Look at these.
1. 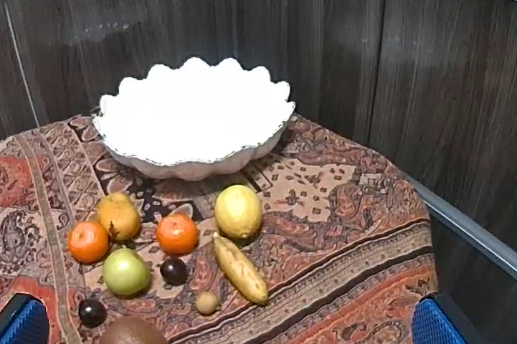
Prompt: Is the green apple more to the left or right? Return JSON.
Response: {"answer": "left"}

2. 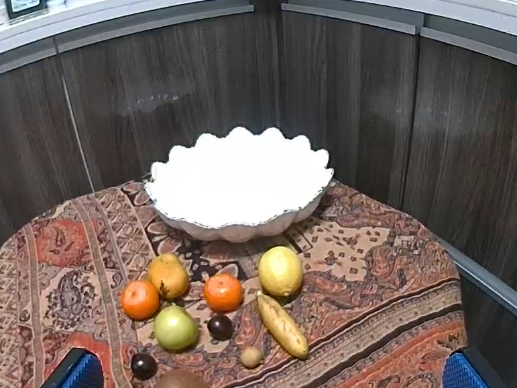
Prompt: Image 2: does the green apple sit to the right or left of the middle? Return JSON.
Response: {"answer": "left"}

